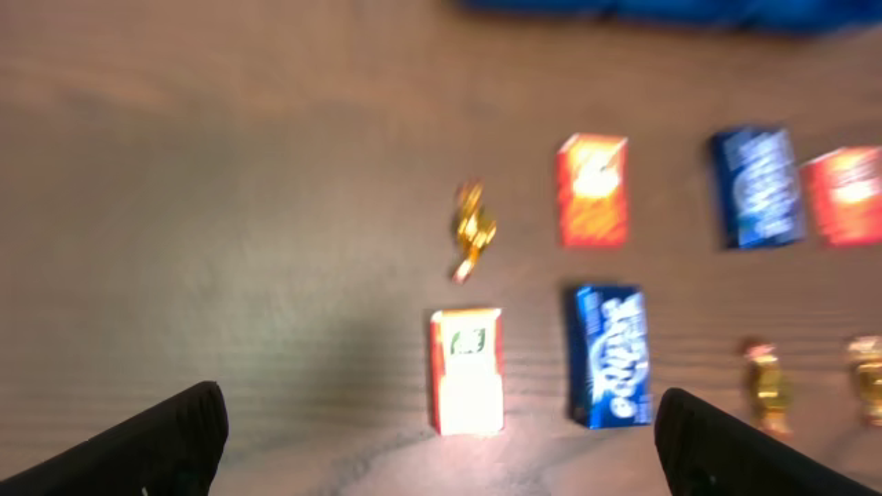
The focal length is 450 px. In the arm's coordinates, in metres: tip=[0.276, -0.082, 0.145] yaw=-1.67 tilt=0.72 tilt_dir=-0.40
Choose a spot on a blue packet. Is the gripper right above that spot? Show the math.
Blue packet: at (758, 178)
Where the gripper would land: (378, 371)
Offset right in the picture ≈ 0.230 m
Offset up in the picture ≈ 0.121 m
Picture right, in the arm's axes = (cos(yaw), sin(yaw)) = (cos(-1.67), sin(-1.67)) = (-0.099, -0.995)
Picture up, in the arm's axes = (-sin(yaw), cos(yaw)) = (0.995, -0.099)
Move = offset right × picture right + offset up × picture up = 0.230 × (-0.099, -0.995) + 0.121 × (0.995, -0.099) = (0.098, -0.241) m
Goal = tip + move = (0.276, -0.082) + (0.098, -0.241) = (0.374, -0.323) m
Distance to move = √(0.098² + (-0.241)²) = 0.260 m
Lined up (within 0.02 m)? 0.260 ≥ 0.02, so no
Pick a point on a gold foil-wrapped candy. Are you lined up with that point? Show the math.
Gold foil-wrapped candy: at (476, 226)
Where the gripper would land: (378, 371)
Offset right in the picture ≈ 0.053 m
Offset up in the picture ≈ 0.084 m
Picture right, in the arm's axes = (cos(yaw), sin(yaw)) = (cos(-1.67), sin(-1.67)) = (-0.099, -0.995)
Picture up, in the arm's axes = (-sin(yaw), cos(yaw)) = (0.995, -0.099)
Move = offset right × picture right + offset up × picture up = 0.053 × (-0.099, -0.995) + 0.084 × (0.995, -0.099) = (0.078, -0.061) m
Goal = tip + move = (0.276, -0.082) + (0.078, -0.061) = (0.354, -0.143) m
Distance to move = √(0.078² + (-0.061)²) = 0.099 m
Lined up (within 0.02 m)? 0.099 ≥ 0.02, so no
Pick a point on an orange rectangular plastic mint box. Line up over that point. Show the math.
Orange rectangular plastic mint box: at (593, 200)
Where the gripper would land: (378, 371)
Offset right in the picture ≈ 0.127 m
Offset up in the picture ≈ 0.105 m
Picture right, in the arm's axes = (cos(yaw), sin(yaw)) = (cos(-1.67), sin(-1.67)) = (-0.099, -0.995)
Picture up, in the arm's axes = (-sin(yaw), cos(yaw)) = (0.995, -0.099)
Move = offset right × picture right + offset up × picture up = 0.127 × (-0.099, -0.995) + 0.105 × (0.995, -0.099) = (0.092, -0.137) m
Goal = tip + move = (0.276, -0.082) + (0.092, -0.137) = (0.368, -0.219) m
Distance to move = √(0.092² + (-0.137)²) = 0.165 m
Lined up to begin with (within 0.02 m)? 0.165 ≥ 0.02, so no
